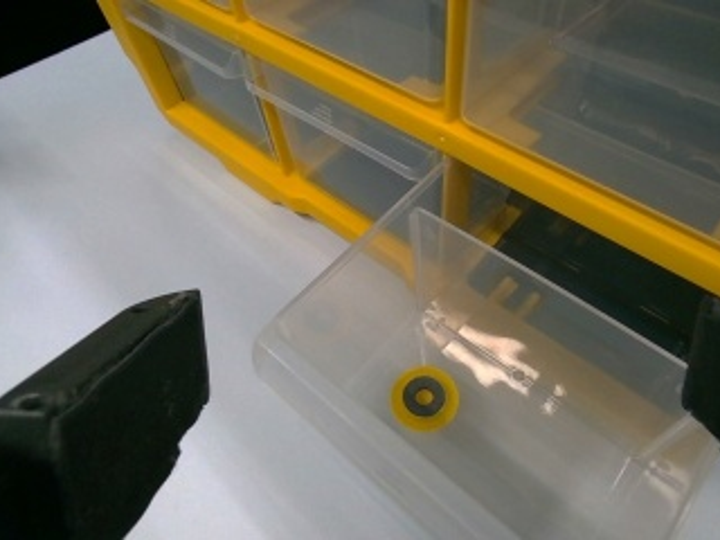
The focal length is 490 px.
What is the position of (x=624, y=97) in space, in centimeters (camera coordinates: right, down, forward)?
(7.1, -4.6, 12.5)

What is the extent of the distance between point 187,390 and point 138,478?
1.6 cm

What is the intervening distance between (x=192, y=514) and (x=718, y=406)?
0.707ft

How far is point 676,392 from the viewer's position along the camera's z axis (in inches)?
5.69

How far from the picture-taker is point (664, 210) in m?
0.136

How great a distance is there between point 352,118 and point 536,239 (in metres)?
0.123

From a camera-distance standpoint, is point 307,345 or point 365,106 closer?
point 307,345

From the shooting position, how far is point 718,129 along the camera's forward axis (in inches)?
4.42

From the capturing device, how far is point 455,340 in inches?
9.87

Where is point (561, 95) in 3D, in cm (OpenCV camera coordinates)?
(5.8, -5.1, 13.8)

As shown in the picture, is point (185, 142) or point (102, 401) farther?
point (185, 142)

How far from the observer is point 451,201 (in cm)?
20.2

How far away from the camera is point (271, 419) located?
0.242 m

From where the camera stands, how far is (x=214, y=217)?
327 millimetres

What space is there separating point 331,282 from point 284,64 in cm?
11.3

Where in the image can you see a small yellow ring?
(424, 397)

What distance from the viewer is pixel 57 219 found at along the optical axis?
0.343 m
